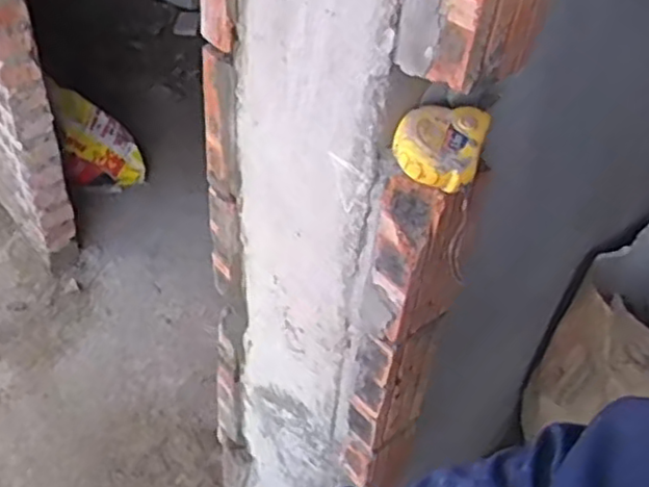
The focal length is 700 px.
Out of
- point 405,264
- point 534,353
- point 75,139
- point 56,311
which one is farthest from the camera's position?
point 75,139

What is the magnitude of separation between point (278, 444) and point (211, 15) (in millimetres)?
708

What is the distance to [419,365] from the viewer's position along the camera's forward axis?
2.775ft

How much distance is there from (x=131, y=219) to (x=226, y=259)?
1.262 metres

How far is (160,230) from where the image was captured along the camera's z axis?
212.1cm

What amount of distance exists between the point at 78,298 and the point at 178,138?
28.43 inches

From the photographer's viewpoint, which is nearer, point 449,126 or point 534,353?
point 449,126

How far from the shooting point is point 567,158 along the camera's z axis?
76.21 inches

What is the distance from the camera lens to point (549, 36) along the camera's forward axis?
1.640 metres

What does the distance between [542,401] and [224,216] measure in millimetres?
778

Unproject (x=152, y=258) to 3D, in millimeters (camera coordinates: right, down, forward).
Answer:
(-518, 45, 2089)

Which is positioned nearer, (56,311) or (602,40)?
(602,40)

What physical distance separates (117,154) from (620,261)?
1574 millimetres

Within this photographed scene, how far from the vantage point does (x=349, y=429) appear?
0.923 metres

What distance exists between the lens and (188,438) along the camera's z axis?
64.66 inches

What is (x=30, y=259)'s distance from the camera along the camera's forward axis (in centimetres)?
199.0

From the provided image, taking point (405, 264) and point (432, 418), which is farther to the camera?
point (432, 418)

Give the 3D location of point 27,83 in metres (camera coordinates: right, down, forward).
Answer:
(-0.709, -0.381, 1.639)

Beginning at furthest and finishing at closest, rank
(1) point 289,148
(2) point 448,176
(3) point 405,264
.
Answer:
(1) point 289,148 > (3) point 405,264 > (2) point 448,176

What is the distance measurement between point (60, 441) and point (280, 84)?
1.194m

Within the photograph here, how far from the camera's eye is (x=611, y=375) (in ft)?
3.670

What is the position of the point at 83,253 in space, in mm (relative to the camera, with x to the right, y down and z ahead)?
(-704, 29, 2024)

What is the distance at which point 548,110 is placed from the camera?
185.7cm
